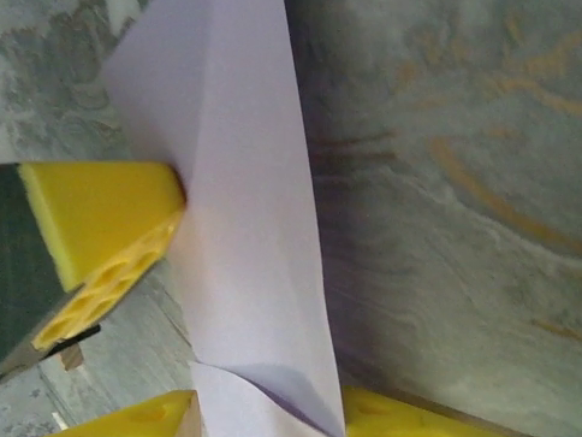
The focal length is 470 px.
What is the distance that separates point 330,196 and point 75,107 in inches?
5.56

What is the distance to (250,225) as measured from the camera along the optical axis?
0.367ft

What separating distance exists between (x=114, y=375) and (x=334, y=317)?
22.6 centimetres

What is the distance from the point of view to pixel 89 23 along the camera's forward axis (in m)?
0.152

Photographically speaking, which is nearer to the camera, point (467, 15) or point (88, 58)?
point (467, 15)

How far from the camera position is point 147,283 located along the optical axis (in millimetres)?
185

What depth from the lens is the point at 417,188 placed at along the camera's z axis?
7.6cm

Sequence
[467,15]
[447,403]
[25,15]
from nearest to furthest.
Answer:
[467,15] → [447,403] → [25,15]

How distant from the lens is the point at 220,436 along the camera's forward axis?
0.157 meters

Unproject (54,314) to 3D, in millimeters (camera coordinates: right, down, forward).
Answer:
(-60, 24, 114)

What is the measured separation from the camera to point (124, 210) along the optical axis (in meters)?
0.120

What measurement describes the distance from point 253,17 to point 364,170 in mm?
37

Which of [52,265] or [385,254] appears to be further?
[52,265]

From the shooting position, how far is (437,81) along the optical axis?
69mm

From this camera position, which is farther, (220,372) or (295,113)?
(220,372)

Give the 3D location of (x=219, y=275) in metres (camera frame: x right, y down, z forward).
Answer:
(-0.020, 0.016, 0.130)

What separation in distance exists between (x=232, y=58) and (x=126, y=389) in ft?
0.750

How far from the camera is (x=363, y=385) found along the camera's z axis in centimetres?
10.1

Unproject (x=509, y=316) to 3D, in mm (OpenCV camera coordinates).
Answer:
(32, 14, 71)

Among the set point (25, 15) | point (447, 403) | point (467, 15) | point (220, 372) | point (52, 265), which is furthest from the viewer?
point (25, 15)

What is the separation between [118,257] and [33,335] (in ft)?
0.098

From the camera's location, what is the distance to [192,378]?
0.542 ft

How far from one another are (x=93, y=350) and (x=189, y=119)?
242 mm
